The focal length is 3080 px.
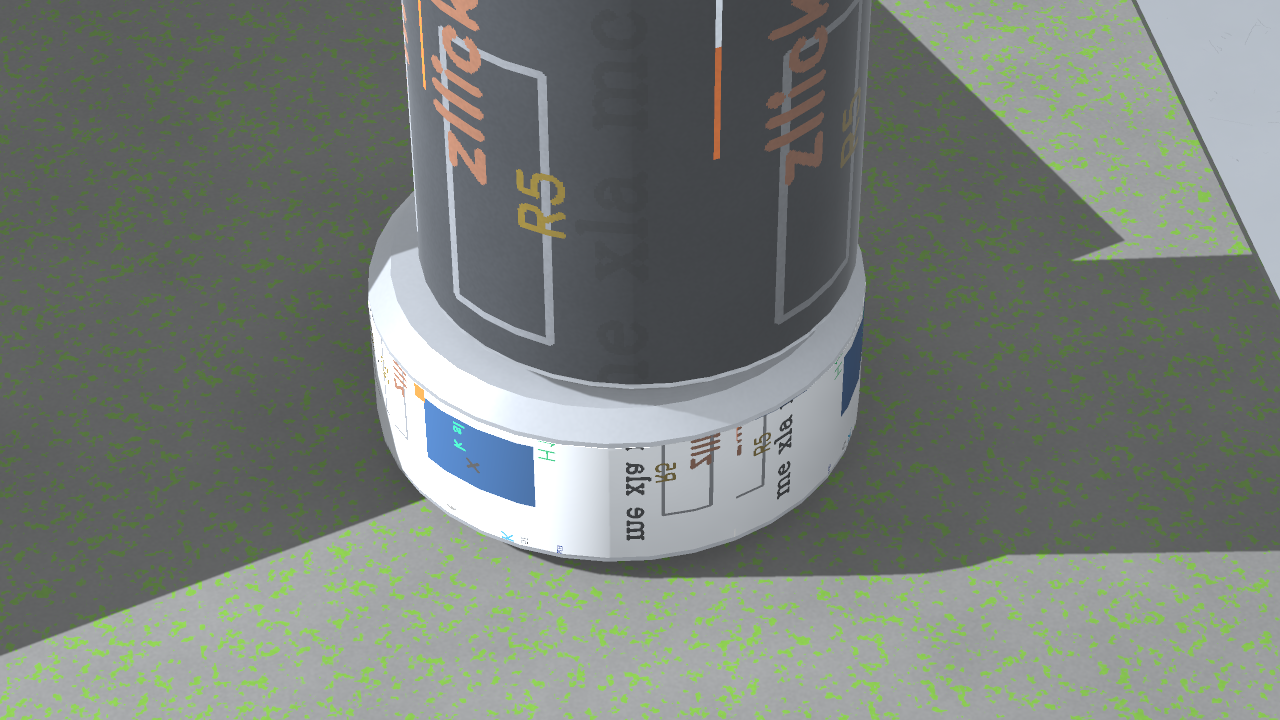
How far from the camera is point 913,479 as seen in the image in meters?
0.533

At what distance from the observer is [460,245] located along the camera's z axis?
490mm

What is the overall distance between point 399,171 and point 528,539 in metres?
0.111

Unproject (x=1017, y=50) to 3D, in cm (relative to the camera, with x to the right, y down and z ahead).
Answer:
(7.7, -6.3, 62.7)

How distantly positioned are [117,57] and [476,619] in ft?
0.576

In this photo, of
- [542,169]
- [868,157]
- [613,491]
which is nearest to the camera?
[542,169]

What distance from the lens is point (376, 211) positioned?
0.589 metres

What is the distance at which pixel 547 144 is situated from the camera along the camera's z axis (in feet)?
1.519

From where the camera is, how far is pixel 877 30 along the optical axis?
0.632 meters

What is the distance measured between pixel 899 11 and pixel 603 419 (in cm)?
17.4

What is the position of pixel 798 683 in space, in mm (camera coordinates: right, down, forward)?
(26, 52, 498)

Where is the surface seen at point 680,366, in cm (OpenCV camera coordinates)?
(0.6, 0.1, 49.1)

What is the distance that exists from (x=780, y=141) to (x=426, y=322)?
0.076 metres

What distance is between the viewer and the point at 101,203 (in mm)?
591

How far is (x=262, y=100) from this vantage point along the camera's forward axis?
24.21 inches

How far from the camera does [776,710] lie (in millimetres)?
494

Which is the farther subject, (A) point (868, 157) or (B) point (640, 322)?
(A) point (868, 157)

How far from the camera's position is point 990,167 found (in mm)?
598

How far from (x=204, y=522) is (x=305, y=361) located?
43mm

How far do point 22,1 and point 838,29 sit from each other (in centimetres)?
23.7

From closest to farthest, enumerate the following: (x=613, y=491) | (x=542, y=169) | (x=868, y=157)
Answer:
(x=542, y=169) < (x=613, y=491) < (x=868, y=157)

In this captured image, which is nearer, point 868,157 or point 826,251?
point 826,251
